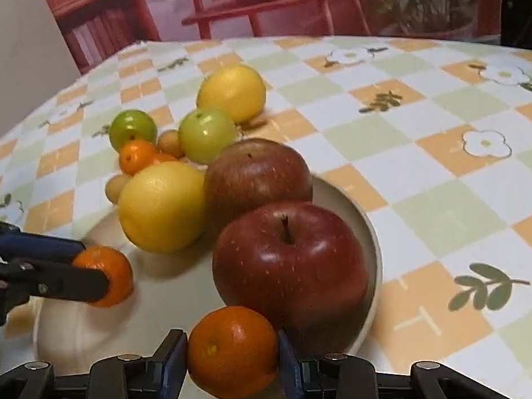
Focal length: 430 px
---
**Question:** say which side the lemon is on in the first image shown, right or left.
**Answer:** Left

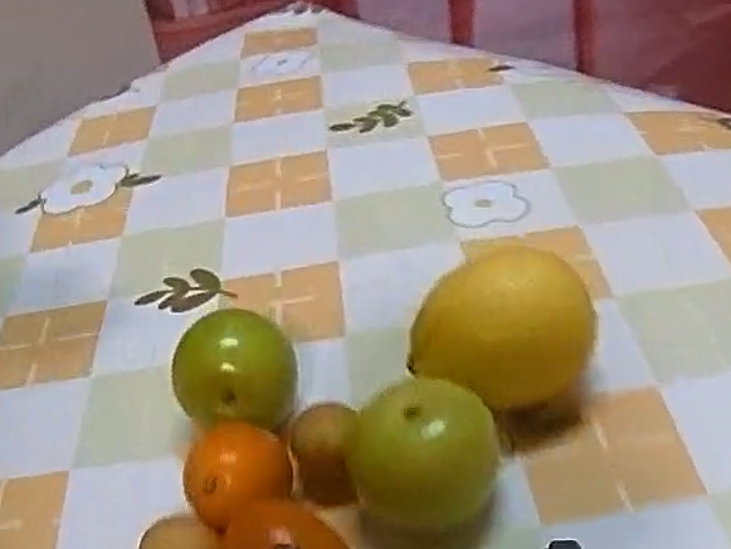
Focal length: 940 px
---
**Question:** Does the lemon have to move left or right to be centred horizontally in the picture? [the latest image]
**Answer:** Left

